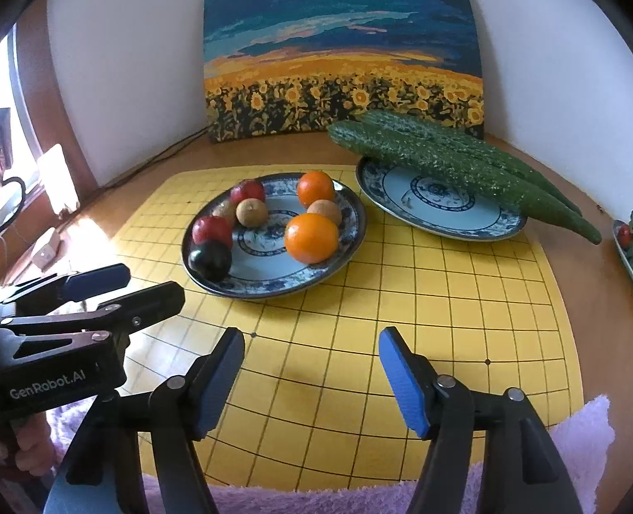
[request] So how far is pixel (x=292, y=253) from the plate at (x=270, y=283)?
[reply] Best guess: 0.024 m.
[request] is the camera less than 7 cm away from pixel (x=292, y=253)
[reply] No.
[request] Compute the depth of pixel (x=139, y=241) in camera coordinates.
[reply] Maybe 0.226 m.
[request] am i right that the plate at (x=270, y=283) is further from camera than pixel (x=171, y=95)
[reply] No.
